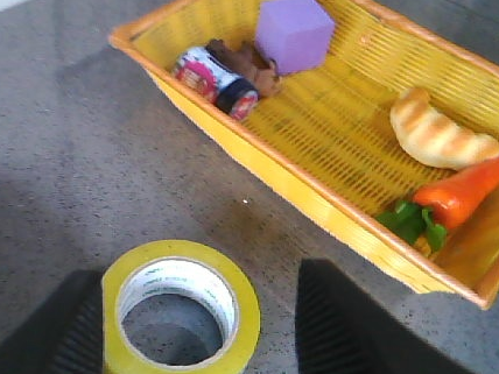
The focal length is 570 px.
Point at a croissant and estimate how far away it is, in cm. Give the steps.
Position in the image: (431, 138)
Edges: (393, 106), (474, 162)
Span in pixels = √((474 − 393)² + (162 − 106)²) = 98 px
True span ≈ 9.5 cm
Depth = focal length × true span / span in pixels = 570 × 9.5 / 98 = 55.3 cm
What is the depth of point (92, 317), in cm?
10.5
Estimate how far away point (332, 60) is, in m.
0.669
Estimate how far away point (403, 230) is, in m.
0.477
